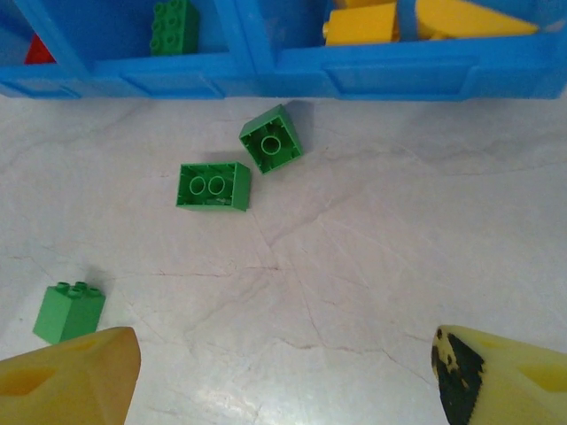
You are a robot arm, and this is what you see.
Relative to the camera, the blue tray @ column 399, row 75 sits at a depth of 18 cm.
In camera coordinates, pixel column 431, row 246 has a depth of 20 cm.
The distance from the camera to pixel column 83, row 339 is 8 cm.
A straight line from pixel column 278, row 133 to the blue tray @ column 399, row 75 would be 8 cm long.
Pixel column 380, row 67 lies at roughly 18 cm from the camera.
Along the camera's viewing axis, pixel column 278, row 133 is 23 cm out.
